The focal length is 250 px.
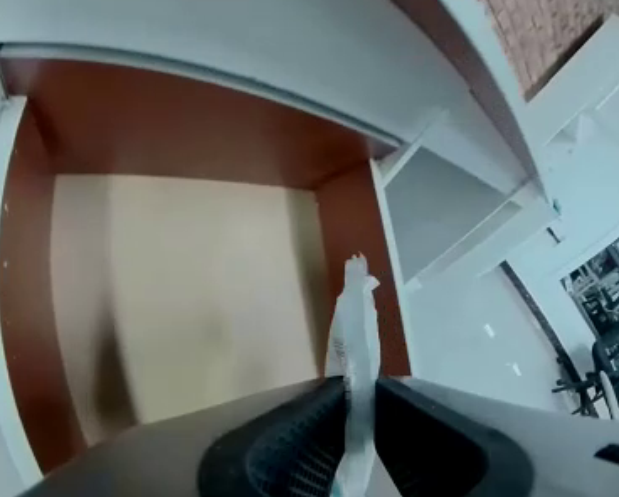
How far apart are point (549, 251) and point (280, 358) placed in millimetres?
2872

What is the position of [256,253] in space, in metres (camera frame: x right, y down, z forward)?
(-0.058, 0.005, 0.278)

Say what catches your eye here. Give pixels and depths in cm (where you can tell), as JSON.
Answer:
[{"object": "open brown-lined wooden drawer", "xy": [189, 299], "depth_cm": 23.2}, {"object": "white crumpled paper wad", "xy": [354, 331]}]

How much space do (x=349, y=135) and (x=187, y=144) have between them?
13.2 cm

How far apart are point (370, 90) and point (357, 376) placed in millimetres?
183

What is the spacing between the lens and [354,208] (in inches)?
11.04

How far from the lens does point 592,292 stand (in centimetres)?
168.5

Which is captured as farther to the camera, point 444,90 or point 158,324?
point 158,324

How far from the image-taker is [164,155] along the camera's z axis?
0.199m

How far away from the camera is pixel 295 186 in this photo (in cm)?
31.0

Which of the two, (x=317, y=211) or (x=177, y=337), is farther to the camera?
(x=317, y=211)

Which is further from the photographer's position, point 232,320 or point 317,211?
point 317,211

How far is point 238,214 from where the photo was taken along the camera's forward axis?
275mm

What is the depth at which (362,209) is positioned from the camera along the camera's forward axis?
27.1cm

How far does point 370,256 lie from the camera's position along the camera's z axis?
26.4 centimetres

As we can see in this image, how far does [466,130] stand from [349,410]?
0.324 m

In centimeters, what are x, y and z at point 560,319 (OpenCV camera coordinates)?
(263.7, 76.0, 184.2)

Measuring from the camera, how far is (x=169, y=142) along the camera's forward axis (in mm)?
183
